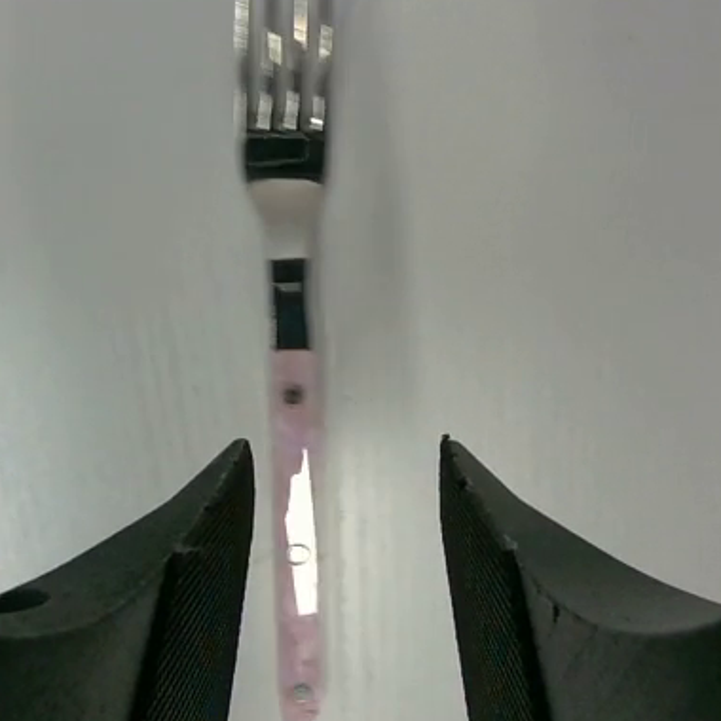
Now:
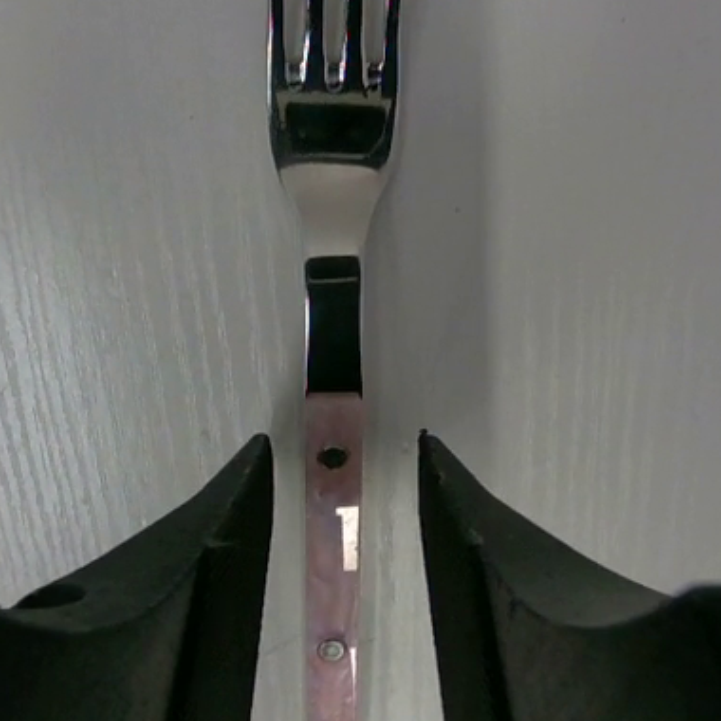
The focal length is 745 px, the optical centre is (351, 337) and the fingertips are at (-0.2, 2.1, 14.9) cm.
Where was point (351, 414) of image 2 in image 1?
[305, 364]
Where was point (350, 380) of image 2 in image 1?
[305, 345]
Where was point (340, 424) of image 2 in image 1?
[297, 370]
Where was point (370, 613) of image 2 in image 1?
[327, 530]
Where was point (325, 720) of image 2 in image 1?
[293, 616]
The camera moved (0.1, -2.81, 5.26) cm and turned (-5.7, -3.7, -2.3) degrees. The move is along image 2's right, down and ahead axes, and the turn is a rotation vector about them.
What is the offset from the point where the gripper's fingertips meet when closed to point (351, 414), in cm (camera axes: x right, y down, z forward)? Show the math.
Match in image 1: (305, 364)
Lens distortion: small
With the camera's turn undone = (305, 364) rotated by (5.7, 3.7, 2.3) degrees = (354, 289)
Parallax in y = 289 - 414 = -125 px
Pixels from centre = 289 - 337 = -48 px
Depth = (focal length × move down - pixels from centre × move ahead) / parallax = (745 × (-2.81) - (-48) × 5.26) / (-125) = (-2093.45 - (-252.48)) / (-125) = -1840.97 / (-125) = 14.7 cm
Right of the camera = (x - centre x) × depth / focal length = (351 - 351) × 14.7 / 745 = 0.0 cm
Down from the camera = (y - centre y) × depth / focal length = (414 - 337) × 14.7 / 745 = 1.5 cm
From the fingertips = (right, down, depth) - fingertips = (0.0, 1.5, 14.7) - (-0.2, 2.1, 14.9) = (0.2, -0.6, -0.2) cm
Would the fingertips close on that exact spot? yes
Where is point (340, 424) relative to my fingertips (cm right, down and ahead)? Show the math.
Match in image 1: (297, 370)
Lens distortion: small
With the camera's turn undone = (297, 370) rotated by (5.7, 3.7, 2.3) degrees = (345, 295)
Parallax in y = 295 - 424 = -129 px
Pixels from centre = 295 - 337 = -42 px
Depth = (focal length × move down - pixels from centre × move ahead) / parallax = (745 × (-2.81) - (-42) × 5.26) / (-129) = (-2093.45 - (-220.92)) / (-129) = -1872.53 / (-129) = 14.5 cm
Right of the camera = (x - centre x) × depth / focal length = (340 - 351) × 14.5 / 745 = -0.2 cm
Down from the camera = (y - centre y) × depth / focal length = (424 - 337) × 14.5 / 745 = 1.7 cm
From the fingertips = (right, down, depth) - fingertips = (-0.2, 1.7, 14.5) - (-0.2, 2.1, 14.9) = (0.0, -0.4, -0.4) cm
Would the fingertips close on that exact spot? yes
